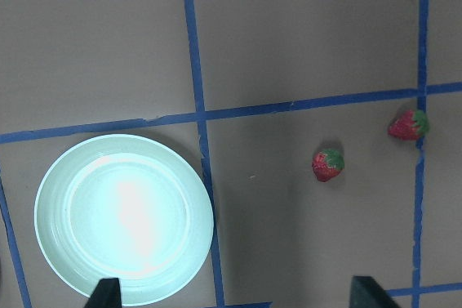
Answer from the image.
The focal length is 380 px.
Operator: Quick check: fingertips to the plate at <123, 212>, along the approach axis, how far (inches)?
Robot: Approx. 10.8 inches
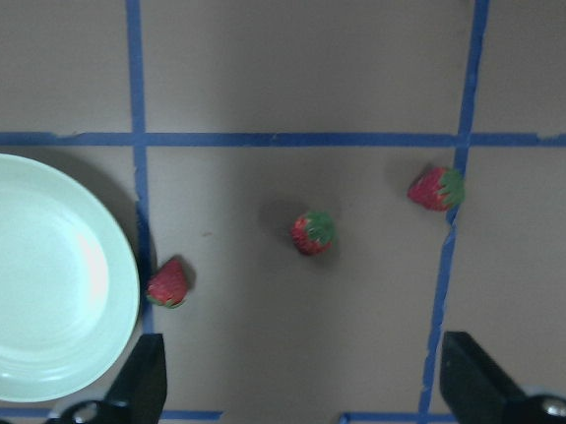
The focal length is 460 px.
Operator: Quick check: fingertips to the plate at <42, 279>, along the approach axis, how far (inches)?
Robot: Approx. 7.7 inches
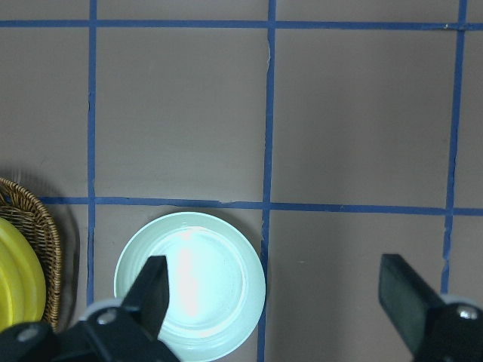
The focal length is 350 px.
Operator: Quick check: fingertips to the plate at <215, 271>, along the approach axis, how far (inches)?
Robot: Approx. 11.3 inches
